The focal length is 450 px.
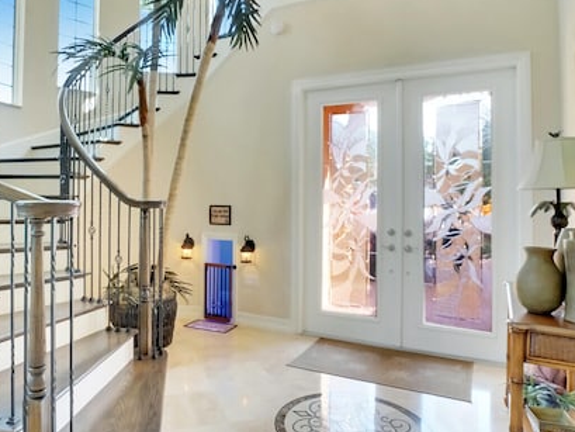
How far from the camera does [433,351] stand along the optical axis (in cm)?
378

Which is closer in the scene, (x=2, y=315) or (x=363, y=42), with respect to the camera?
(x=2, y=315)

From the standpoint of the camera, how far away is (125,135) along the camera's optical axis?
14.3ft

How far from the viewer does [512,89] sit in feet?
11.4

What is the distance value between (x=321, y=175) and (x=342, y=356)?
1.55m

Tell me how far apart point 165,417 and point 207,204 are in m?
2.33

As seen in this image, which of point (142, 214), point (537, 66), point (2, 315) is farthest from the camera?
point (537, 66)

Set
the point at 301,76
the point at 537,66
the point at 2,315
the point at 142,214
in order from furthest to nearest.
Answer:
the point at 301,76
the point at 537,66
the point at 142,214
the point at 2,315

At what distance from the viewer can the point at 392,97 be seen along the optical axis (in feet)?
12.6

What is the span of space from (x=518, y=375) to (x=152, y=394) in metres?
1.71

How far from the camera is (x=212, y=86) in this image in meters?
4.41

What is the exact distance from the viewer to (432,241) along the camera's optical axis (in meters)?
3.76

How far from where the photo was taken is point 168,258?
455cm

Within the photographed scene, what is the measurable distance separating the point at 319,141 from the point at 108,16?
3430 millimetres

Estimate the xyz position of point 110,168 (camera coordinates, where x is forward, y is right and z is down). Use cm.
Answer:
(432, -179, -48)

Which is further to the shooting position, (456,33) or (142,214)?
(456,33)

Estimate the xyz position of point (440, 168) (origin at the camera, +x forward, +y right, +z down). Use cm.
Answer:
(373, 120, -39)

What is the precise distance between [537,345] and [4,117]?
489 cm

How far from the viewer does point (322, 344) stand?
3949 millimetres

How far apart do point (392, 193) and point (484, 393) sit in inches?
62.1

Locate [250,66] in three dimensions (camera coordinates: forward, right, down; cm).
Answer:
(427, -37, -145)

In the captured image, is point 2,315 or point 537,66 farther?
point 537,66

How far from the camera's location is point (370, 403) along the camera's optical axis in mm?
2890
